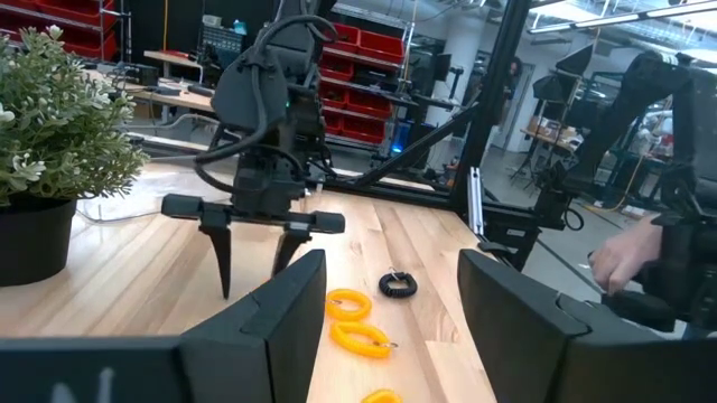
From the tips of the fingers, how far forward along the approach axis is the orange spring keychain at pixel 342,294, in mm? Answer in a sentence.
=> Looking down the gripper's axis, the fingertips are behind the orange spring keychain at pixel 342,294 by 264 millimeters.
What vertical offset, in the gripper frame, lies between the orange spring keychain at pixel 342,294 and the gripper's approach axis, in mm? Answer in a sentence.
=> The up/down move of the end effector in its own frame that lines it up with the orange spring keychain at pixel 342,294 is 187 millimeters down.
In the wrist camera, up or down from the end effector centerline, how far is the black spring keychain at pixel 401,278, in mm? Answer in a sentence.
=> The up/down offset of the black spring keychain at pixel 401,278 from the tool axis, in the tool frame, is 200 millimeters down.
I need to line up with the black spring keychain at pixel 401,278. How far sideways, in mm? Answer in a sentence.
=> The lateral offset of the black spring keychain at pixel 401,278 from the gripper fingertips is 42 millimeters to the right.
